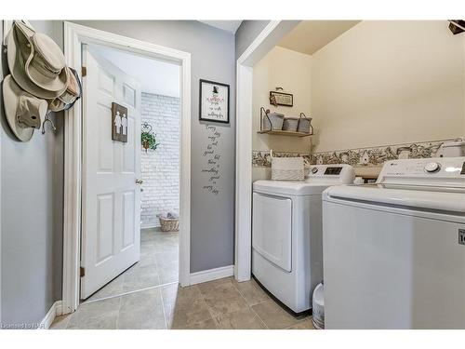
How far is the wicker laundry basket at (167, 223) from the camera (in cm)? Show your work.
Edges: (159, 224), (179, 224)
Physical size ≈ 33.5 cm
Size in the image = 179 − 159 = 20 px
Focal length ≈ 200 px
Distance from the camera = focal length × physical size / size in the image = 200 × 33.5 / 20 = 335.0 cm
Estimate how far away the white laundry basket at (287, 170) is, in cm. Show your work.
Edges: (270, 168), (305, 169)
Physical size ≈ 32.2 cm
Size in the image = √((305 − 270)² + (169 − 168)²) = 35 px
Distance from the camera = focal length × physical size / size in the image = 200 × 32.2 / 35 = 184.0 cm
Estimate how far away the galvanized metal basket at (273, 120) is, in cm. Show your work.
Edges: (260, 119), (284, 119)
Physical size ≈ 23.5 cm
Size in the image = 284 − 260 = 24 px
Distance from the camera = focal length × physical size / size in the image = 200 × 23.5 / 24 = 195.8 cm
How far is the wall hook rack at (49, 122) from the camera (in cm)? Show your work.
Edges: (46, 113), (46, 132)
Physical size ≈ 12.3 cm
Size in the image = 132 − 113 = 19 px
Distance from the camera = focal length × physical size / size in the image = 200 × 12.3 / 19 = 129.5 cm
